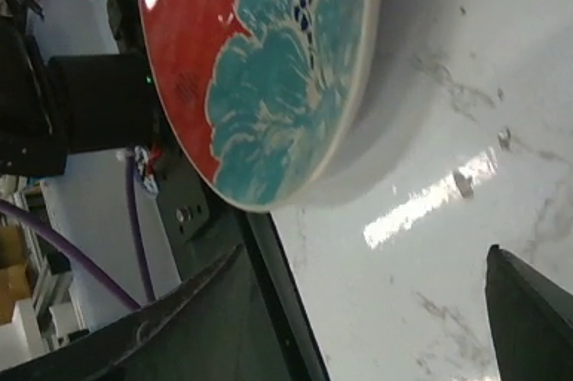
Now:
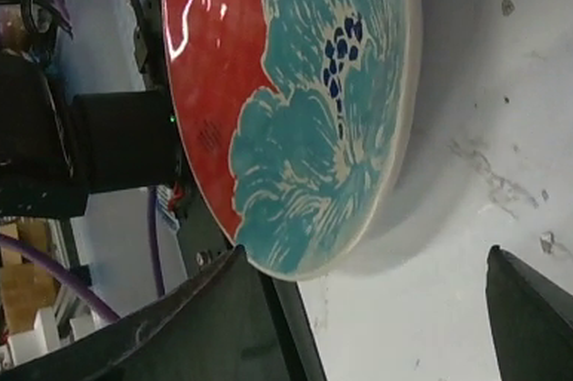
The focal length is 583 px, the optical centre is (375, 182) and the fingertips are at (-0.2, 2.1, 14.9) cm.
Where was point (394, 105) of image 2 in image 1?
[359, 21]
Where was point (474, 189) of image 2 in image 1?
[437, 100]
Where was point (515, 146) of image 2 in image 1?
[472, 53]
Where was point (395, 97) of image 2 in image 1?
[360, 12]
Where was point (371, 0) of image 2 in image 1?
out of view
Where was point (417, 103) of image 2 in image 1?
[381, 22]
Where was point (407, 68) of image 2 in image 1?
out of view
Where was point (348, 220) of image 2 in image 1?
[320, 141]
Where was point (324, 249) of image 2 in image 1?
[299, 175]
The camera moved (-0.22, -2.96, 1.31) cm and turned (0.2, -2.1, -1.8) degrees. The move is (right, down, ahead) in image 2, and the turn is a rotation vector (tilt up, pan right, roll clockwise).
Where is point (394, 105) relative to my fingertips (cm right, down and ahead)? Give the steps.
Same point in image 1: (359, 21)
Lens distortion: small
Corrected for the turn = (359, 21) rotated by (-0.2, 2.1, 1.8) degrees = (385, 23)
Disparity in y = 23 - 105 = -82 px
Pixels from centre = 23 - 182 = -159 px
Depth = (focal length * move down - pixels from centre * move ahead) / disparity = (583 * (-2.96) - (-159) * 1.31) / (-82) = (-1725.68 - (-208.29)) / (-82) = -1517.39 / (-82) = 18.5 cm
Right of the camera = (x - centre x) * depth / focal length = (394 - 375) * 18.5 / 583 = 0.6 cm
Down from the camera = (y - centre y) * depth / focal length = (105 - 182) * 18.5 / 583 = -2.4 cm
From the fingertips = (right, down, depth) - fingertips = (0.6, -2.4, 18.5) - (-0.2, 2.1, 14.9) = (0.8, -4.5, 3.6) cm
Between the fingers? no
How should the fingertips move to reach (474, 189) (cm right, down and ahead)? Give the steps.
Same point in image 1: (437, 100)
Lens distortion: small
Corrected for the turn = (437, 100) rotated by (-0.2, 2.1, 1.8) degrees = (461, 104)
Disparity in y = 104 - 189 = -85 px
Pixels from centre = 104 - 182 = -78 px
Depth = (focal length * move down - pixels from centre * move ahead) / disparity = (583 * (-2.96) - (-78) * 1.31) / (-85) = (-1725.68 - (-102.18)) / (-85) = -1623.5 / (-85) = 19.1 cm
Right of the camera = (x - centre x) * depth / focal length = (474 - 375) * 19.1 / 583 = 3.2 cm
Down from the camera = (y - centre y) * depth / focal length = (189 - 182) * 19.1 / 583 = 0.2 cm
From the fingertips = (right, down, depth) - fingertips = (3.2, 0.2, 19.1) - (-0.2, 2.1, 14.9) = (3.4, -1.9, 4.2) cm
Between the fingers? no
